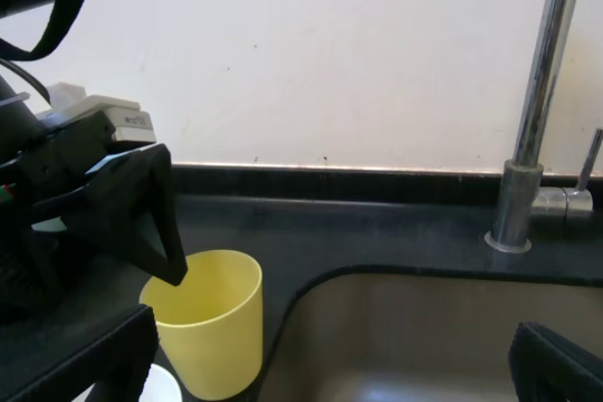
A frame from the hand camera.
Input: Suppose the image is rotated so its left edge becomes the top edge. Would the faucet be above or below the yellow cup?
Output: below
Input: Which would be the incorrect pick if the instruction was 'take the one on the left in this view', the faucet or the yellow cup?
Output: the faucet
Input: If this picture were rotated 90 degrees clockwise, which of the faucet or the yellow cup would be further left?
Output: the yellow cup
